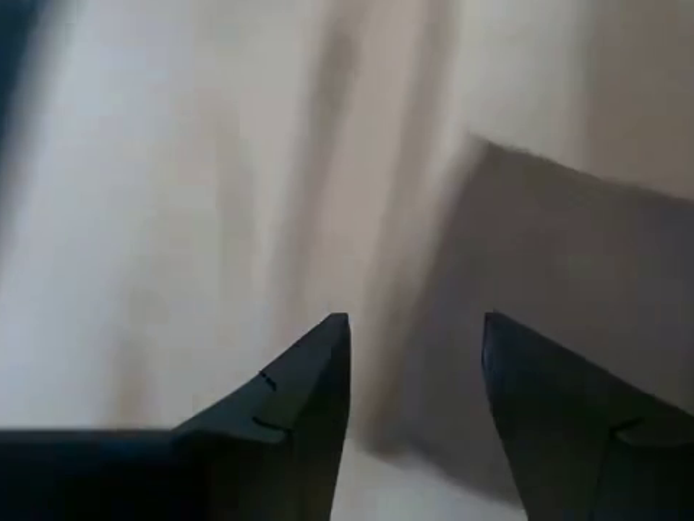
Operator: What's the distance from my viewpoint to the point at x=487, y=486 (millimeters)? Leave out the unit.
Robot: 126
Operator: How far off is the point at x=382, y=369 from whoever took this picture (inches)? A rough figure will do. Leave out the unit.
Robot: 5
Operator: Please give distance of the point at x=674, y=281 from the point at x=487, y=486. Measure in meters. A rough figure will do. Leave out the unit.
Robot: 0.08
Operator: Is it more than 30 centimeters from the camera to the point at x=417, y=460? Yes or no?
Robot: no
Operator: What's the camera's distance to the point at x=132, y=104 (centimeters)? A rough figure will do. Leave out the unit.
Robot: 17
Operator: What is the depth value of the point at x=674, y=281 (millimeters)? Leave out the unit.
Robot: 131
